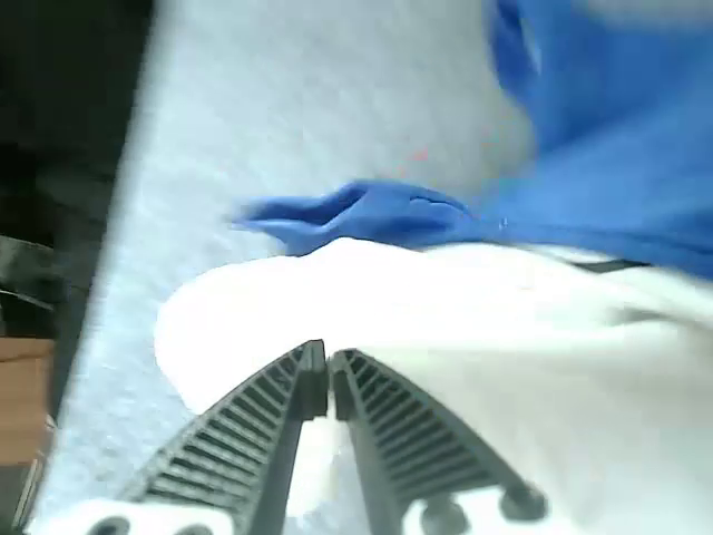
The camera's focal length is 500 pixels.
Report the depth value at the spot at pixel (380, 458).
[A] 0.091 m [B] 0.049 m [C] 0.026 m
A
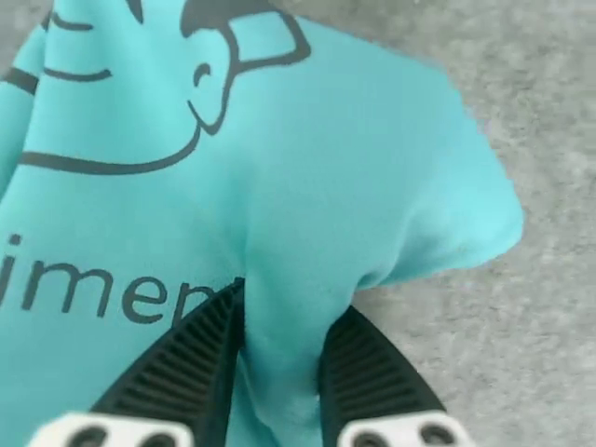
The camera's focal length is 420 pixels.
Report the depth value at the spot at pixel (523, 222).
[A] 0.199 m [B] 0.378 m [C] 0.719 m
A
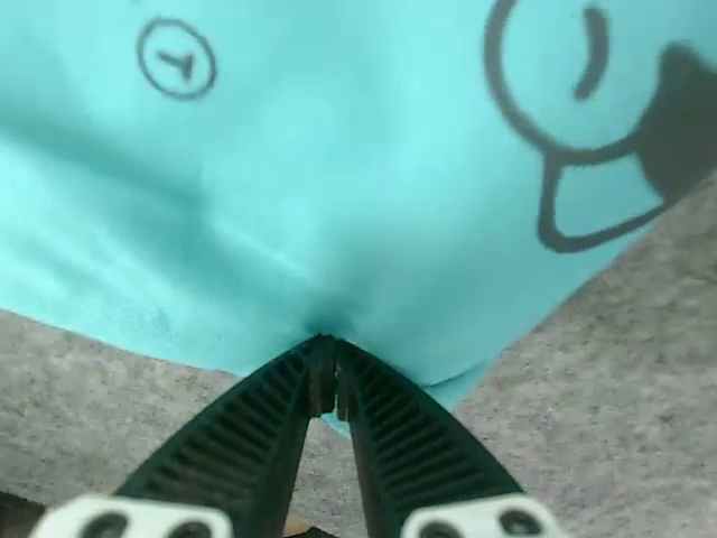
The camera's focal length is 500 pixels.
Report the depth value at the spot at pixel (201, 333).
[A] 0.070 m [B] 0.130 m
B
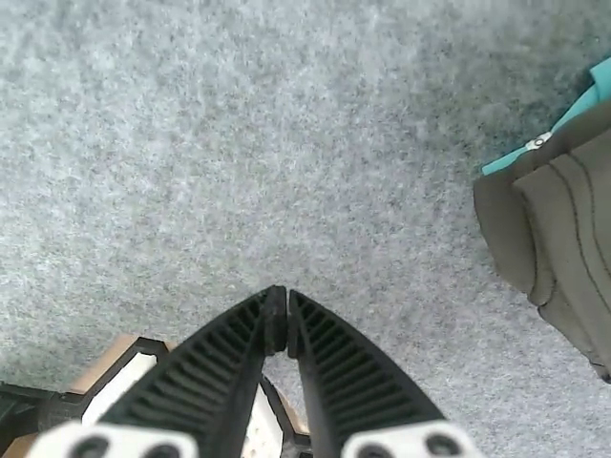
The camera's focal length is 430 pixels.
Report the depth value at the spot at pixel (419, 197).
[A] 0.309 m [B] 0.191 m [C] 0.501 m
B
